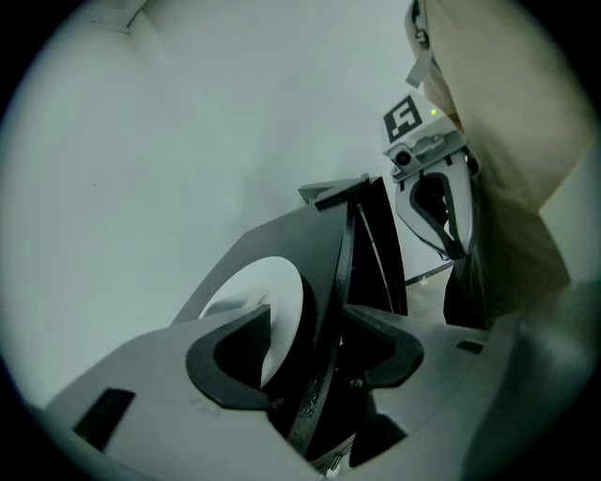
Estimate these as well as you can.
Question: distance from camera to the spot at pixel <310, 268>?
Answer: 4.7 inches

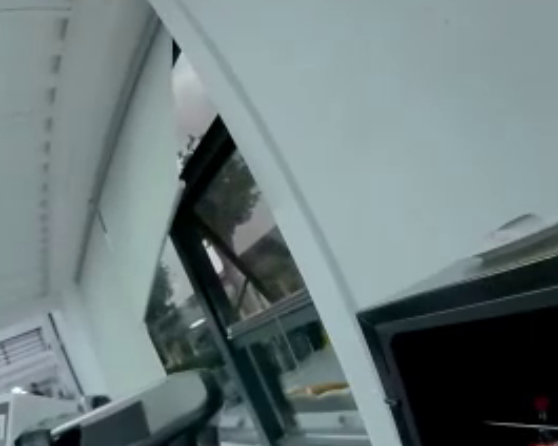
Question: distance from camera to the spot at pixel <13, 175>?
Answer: 80.8 inches

